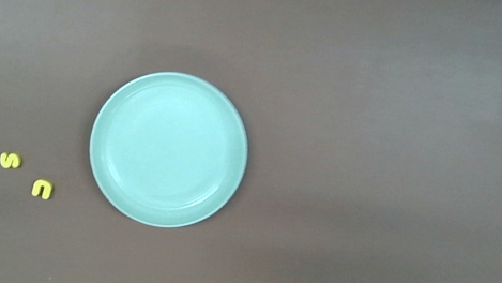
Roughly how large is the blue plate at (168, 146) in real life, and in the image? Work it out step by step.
Real span ≈ 19.9 cm
Edges: (90, 149), (246, 149)
Span in the image = 246 − 90 = 156 px
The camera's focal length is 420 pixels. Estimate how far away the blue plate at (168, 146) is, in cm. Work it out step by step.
Depth = focal length × real span / span in the image = 420 × 19.9 / 156 = 53.6 cm
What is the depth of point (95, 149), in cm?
52.7
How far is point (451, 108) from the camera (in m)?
0.546
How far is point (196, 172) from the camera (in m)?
0.551
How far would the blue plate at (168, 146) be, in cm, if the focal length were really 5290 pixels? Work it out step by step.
Depth = focal length × real span / span in the image = 5290 × 19.9 / 156 = 674.8 cm
